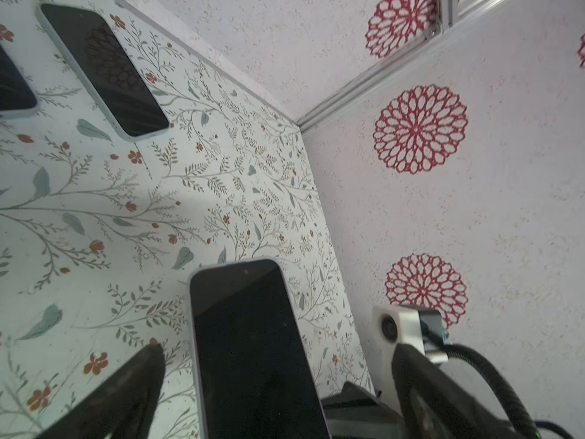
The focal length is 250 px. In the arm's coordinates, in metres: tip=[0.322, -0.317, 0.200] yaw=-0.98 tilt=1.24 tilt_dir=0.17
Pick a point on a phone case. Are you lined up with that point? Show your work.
Phone case: at (42, 19)
Spot straight below the gripper: (87, 376)
Gap right in the image ~ -0.151 m
Gap up in the image ~ 0.295 m
Image right, in the arm's axes = (cos(yaw), sin(yaw)) = (cos(-0.98), sin(-0.98)) = (0.557, -0.830)
Image up, in the arm's axes = (-sin(yaw), cos(yaw)) = (0.830, 0.557)
Move = gap right * image right + gap up * image up = -0.151 * (0.557, -0.830) + 0.295 * (0.830, 0.557) = (0.161, 0.290) m
New position = tip + move = (0.322, -0.317) + (0.161, 0.290) = (0.483, -0.027) m
Distance to move = sqrt(0.161**2 + 0.290**2) = 0.332 m
Lined up (within 0.02 m)? 0.332 >= 0.02, so no
